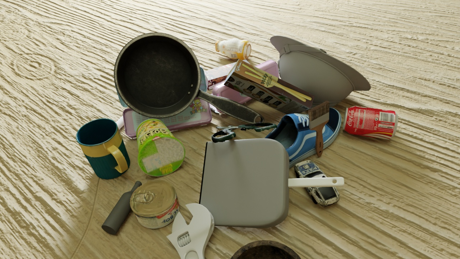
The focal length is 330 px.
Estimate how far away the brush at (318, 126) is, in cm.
66.0
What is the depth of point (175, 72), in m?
0.728
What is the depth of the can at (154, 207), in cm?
62.3
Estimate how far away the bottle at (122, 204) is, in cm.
63.4
